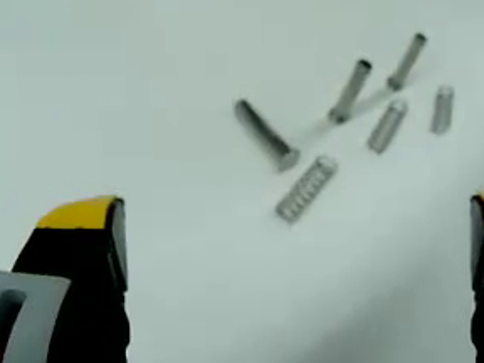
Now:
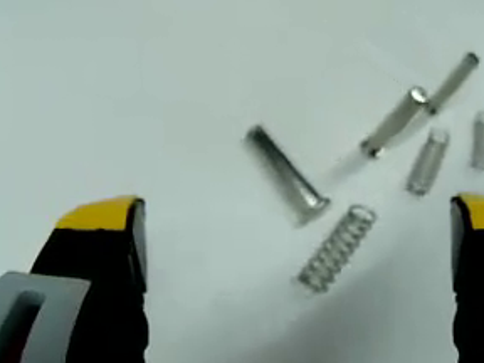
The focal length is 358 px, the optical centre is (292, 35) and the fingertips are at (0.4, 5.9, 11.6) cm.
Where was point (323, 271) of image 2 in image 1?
[294, 206]
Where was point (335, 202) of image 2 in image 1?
[305, 153]
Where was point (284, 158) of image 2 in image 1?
[263, 123]
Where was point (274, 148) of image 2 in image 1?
[255, 115]
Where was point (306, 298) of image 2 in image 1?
[279, 226]
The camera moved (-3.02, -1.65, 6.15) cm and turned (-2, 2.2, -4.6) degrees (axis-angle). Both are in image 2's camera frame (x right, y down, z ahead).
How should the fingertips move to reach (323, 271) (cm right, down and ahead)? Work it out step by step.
In image 1: (294, 206)
Lens distortion: too large to triangulate
Depth by eye ≈ 14.7 cm
Right of the camera ≈ 1.5 cm
Down from the camera ≈ 11.6 cm
From the fingertips = (right, down, depth) - fingertips = (1.5, 11.6, 14.7) - (0.4, 5.9, 11.6) = (1.1, 5.7, 3.1) cm
Between the fingers? no
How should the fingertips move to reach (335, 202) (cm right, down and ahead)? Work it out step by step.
In image 1: (305, 153)
Lens distortion: too large to triangulate
Depth by eye ≈ 18.0 cm
Right of the camera ≈ 2.3 cm
Down from the camera ≈ 9.2 cm
From the fingertips = (right, down, depth) - fingertips = (2.3, 9.2, 18.0) - (0.4, 5.9, 11.6) = (1.9, 3.3, 6.4) cm
Between the fingers? no
